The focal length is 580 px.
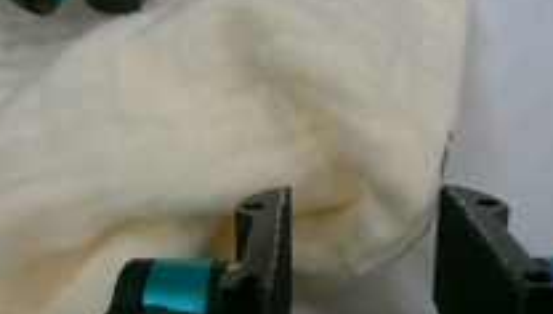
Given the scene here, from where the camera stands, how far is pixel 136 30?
0.144m

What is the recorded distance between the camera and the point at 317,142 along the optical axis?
113 mm

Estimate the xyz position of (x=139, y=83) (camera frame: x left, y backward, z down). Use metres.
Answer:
(0.030, -0.132, -0.016)

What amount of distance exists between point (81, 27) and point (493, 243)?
14.9cm

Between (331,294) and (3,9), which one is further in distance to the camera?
(3,9)

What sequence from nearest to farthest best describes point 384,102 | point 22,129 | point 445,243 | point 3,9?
point 445,243
point 384,102
point 22,129
point 3,9

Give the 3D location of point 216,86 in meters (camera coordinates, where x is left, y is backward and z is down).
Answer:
(0.013, -0.126, -0.015)

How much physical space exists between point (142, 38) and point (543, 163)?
0.308 feet

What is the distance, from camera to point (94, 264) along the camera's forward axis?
0.387ft

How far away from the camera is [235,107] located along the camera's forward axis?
0.402 ft

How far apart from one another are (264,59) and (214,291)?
61 millimetres

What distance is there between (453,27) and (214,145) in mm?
59

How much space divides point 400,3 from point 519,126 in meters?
0.038

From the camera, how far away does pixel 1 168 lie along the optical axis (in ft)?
0.417

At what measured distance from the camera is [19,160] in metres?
0.127

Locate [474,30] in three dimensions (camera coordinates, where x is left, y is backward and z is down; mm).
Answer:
(-47, -139, -30)

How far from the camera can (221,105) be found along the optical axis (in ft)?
0.406

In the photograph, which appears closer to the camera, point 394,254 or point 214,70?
point 394,254

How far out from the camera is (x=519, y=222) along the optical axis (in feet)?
0.366

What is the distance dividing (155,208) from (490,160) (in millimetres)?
70

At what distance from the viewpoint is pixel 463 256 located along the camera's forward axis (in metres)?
0.082

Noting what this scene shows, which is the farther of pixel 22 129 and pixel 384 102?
pixel 22 129

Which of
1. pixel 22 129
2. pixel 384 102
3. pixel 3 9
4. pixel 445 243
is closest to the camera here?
pixel 445 243
